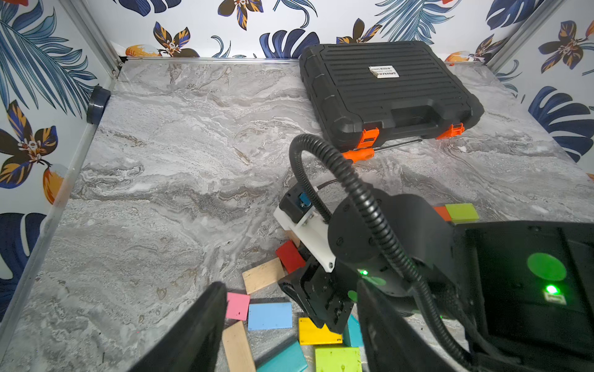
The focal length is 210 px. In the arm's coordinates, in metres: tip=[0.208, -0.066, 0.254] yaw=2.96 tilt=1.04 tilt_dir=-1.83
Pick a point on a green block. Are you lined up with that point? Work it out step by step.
Green block: at (461, 212)
Going straight down, the gripper lands at: (273, 308)
Offset right in the image ≈ 0.352 m
Offset up in the image ≈ 0.145 m
Image right, in the arm's axes = (cos(yaw), sin(yaw)) = (cos(2.96), sin(2.96)) = (-0.984, 0.181)
Image up, in the arm's axes = (-sin(yaw), cos(yaw)) = (-0.181, -0.984)
Move = offset right * image right + offset up * image up = 0.352 * (-0.984, 0.181) + 0.145 * (-0.181, -0.984) = (-0.373, -0.079) m
Target = tip + move = (0.208, -0.066) + (-0.373, -0.079) = (-0.165, -0.145) m
Distance to move = sqrt((-0.373)^2 + (-0.079)^2) = 0.381 m
Lined up (within 0.02 m)? 0.381 >= 0.02, so no
